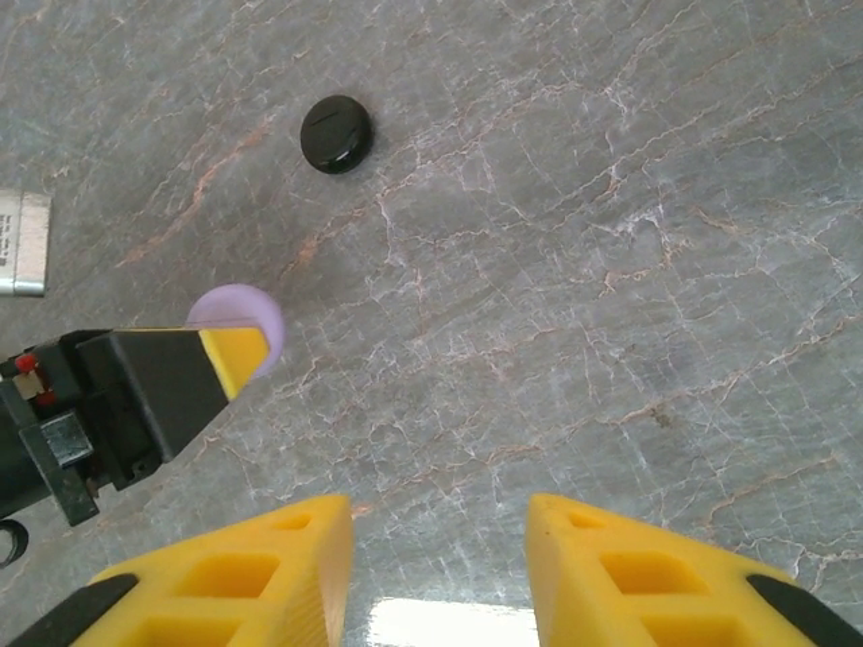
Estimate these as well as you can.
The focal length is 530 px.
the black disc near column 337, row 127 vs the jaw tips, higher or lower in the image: higher
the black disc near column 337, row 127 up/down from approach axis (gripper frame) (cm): 3.7 up
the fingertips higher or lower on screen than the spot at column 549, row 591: higher
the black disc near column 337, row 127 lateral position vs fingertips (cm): 6.2 left
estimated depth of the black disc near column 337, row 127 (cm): 32.6
